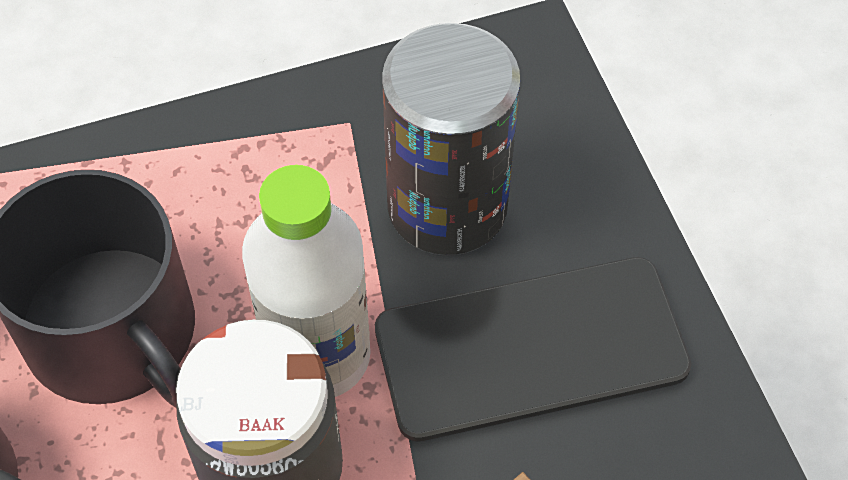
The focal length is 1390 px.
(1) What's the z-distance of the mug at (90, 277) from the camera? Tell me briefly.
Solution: 29.1 inches from the camera.
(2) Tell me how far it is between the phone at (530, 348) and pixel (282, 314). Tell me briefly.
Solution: Close to 5.8 inches.
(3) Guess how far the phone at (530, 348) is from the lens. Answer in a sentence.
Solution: It's about 28.1 inches away.
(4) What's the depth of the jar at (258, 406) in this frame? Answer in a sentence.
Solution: The camera is 23.6 inches from the jar at (258, 406).
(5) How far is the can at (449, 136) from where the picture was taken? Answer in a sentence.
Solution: It's about 25.6 inches away.
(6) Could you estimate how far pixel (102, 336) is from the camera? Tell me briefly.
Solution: About 25.5 inches from the camera.
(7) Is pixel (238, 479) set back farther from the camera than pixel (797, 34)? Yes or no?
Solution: No.
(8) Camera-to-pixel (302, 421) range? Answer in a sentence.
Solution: Its depth is about 23.5 inches.
